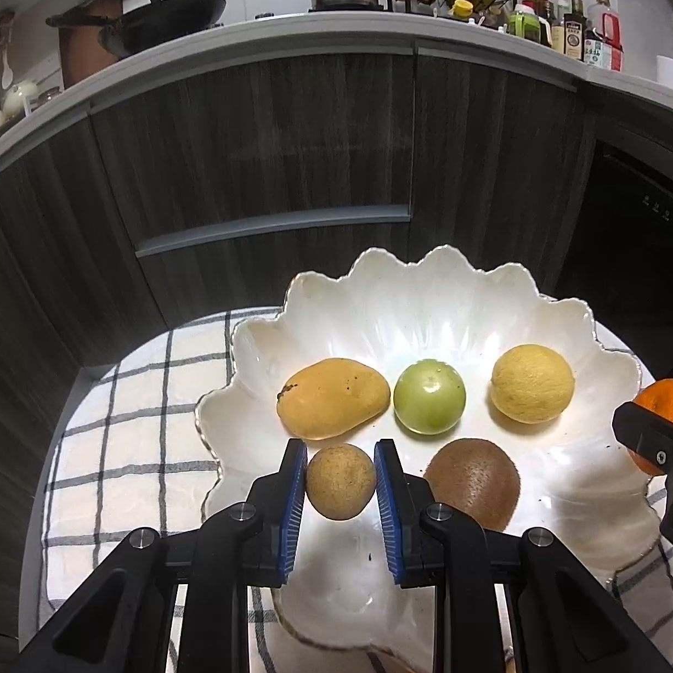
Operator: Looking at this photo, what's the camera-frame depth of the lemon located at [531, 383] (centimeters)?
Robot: 19.0 centimeters.
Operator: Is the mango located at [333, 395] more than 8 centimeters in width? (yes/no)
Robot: No.
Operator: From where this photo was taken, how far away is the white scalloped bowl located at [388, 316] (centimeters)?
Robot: 27.1 centimeters.
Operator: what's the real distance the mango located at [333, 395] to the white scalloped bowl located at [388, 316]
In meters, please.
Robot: 0.097 meters.
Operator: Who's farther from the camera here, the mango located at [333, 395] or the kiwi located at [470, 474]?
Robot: The mango.
